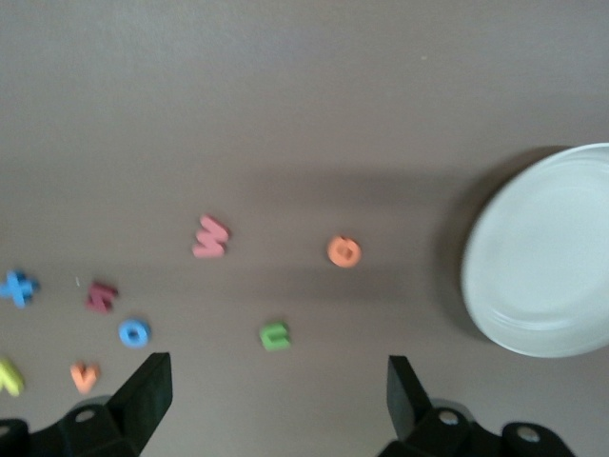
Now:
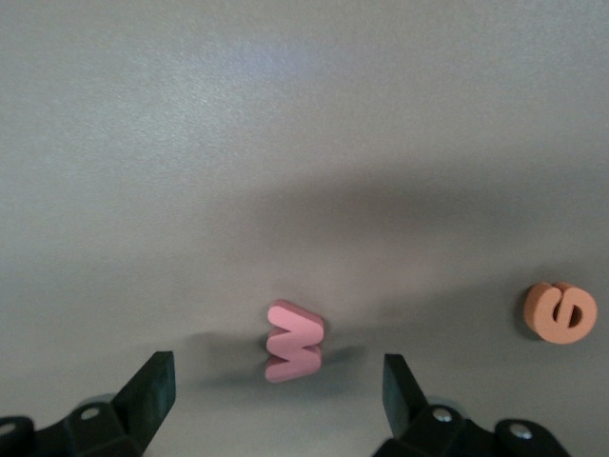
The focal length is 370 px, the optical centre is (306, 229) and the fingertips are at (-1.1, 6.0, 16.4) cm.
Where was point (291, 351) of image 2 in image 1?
[209, 242]
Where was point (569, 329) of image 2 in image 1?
[347, 261]
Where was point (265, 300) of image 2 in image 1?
[200, 212]
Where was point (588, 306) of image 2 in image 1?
[355, 248]
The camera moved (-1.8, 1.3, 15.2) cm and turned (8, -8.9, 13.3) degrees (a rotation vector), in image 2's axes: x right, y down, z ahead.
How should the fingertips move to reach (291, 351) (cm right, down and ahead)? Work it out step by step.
In image 1: (209, 242)
Lens distortion: small
Corrected for the turn = (209, 242) rotated by (-8, 8.9, -13.3) degrees = (278, 308)
Parallax in y = 308 - 351 = -43 px
Pixels from centre = 308 - 229 = 79 px
Depth = (focal length * move down - pixels from centre * move ahead) / parallax = (370 * 1.3 - 79 * 15.2) / (-43) = (481 - 1200.8) / (-43) = -719.8 / (-43) = 16.7 cm
Right of the camera = (x - centre x) * depth / focal length = (291 - 306) * 16.7 / 370 = -0.7 cm
Down from the camera = (y - centre y) * depth / focal length = (351 - 229) * 16.7 / 370 = 5.5 cm
Offset = (right, down, depth) - fingertips = (-0.7, 5.5, 16.7) - (-1.1, 6.0, 16.4) = (0.4, -0.5, 0.3) cm
Is that point where the fingertips would close? yes
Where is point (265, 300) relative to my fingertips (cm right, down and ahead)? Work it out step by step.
In image 1: (200, 212)
Lens distortion: small
Corrected for the turn = (200, 212) rotated by (-8, 8.9, -13.3) degrees = (264, 281)
Parallax in y = 281 - 300 = -19 px
Pixels from centre = 281 - 229 = 52 px
Depth = (focal length * move down - pixels from centre * move ahead) / parallax = (370 * 1.3 - 52 * 15.2) / (-19) = (481 - 790.4) / (-19) = -309.4 / (-19) = 16.3 cm
Right of the camera = (x - centre x) * depth / focal length = (265 - 306) * 16.3 / 370 = -1.8 cm
Down from the camera = (y - centre y) * depth / focal length = (300 - 229) * 16.3 / 370 = 3.1 cm
Offset = (right, down, depth) - fingertips = (-1.8, 3.1, 16.3) - (-1.1, 6.0, 16.4) = (-0.7, -2.9, -0.1) cm
Is that point where the fingertips would close? no
